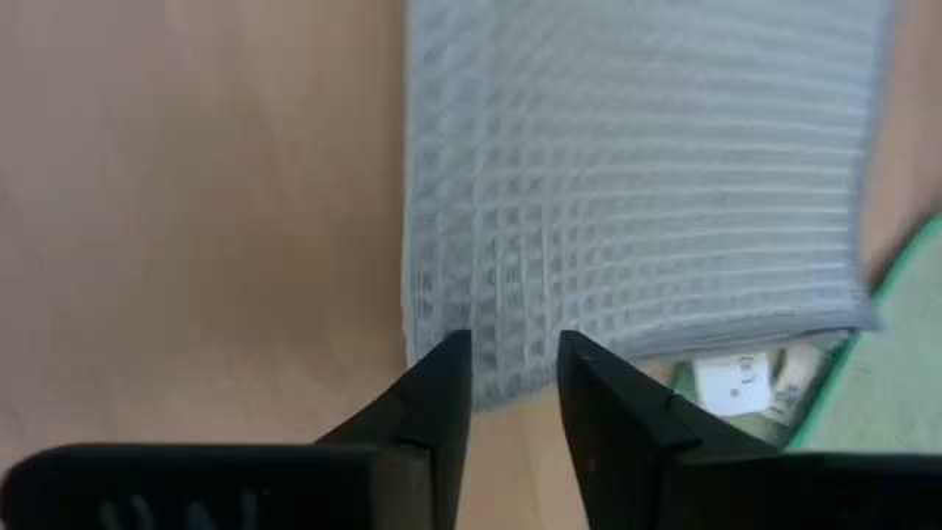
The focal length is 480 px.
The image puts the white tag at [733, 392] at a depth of 6.6 inches.
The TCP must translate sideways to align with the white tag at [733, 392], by 3.2 inches right.
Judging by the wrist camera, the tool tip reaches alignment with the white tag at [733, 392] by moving down.
